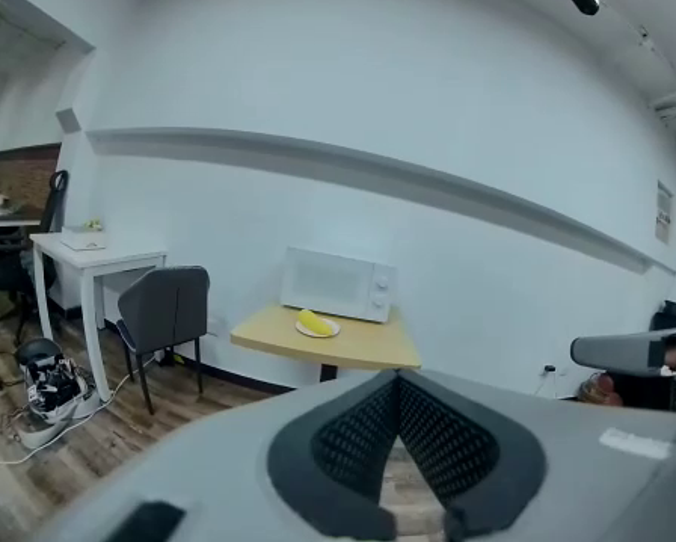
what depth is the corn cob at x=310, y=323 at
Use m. 0.801 metres.
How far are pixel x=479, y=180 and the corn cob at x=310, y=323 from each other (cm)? 101.6 centimetres.
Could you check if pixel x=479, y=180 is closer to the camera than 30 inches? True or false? False.
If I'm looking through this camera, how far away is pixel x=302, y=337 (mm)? 750 millimetres.
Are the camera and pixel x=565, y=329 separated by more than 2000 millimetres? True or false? False.
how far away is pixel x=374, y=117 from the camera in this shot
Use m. 0.953 metres.
